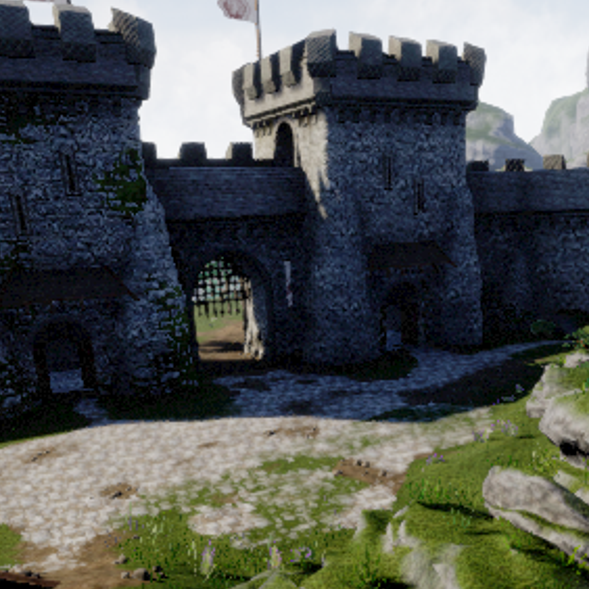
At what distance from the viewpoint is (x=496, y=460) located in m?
20.7

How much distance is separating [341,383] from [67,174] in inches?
634

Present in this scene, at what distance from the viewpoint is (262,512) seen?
18.9 m

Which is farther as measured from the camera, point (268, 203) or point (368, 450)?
point (268, 203)

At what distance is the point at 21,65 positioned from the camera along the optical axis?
102ft

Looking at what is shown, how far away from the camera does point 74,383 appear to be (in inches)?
1481

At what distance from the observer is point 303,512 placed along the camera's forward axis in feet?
61.5

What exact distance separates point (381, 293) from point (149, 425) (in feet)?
58.3

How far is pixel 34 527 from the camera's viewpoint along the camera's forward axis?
1892 cm

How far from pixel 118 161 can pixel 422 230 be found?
59.7ft

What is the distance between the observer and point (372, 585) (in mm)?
10706

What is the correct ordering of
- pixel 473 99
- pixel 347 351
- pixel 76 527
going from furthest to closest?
pixel 473 99, pixel 347 351, pixel 76 527

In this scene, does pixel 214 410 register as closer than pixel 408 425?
No

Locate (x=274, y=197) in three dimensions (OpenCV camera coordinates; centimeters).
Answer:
(-101, -524, 4029)

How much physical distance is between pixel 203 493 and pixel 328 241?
830 inches

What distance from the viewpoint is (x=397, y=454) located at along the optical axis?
22894 mm

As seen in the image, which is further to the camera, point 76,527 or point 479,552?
point 76,527

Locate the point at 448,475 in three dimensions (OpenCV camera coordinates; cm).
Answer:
(488, 574, 2024)

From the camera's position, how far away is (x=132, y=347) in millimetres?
33891

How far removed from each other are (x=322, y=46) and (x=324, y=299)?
42.2ft

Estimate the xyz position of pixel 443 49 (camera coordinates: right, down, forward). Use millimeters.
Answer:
(8482, -13260, 39956)

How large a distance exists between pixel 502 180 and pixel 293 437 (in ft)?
91.0

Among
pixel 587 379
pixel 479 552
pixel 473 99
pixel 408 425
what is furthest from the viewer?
pixel 473 99
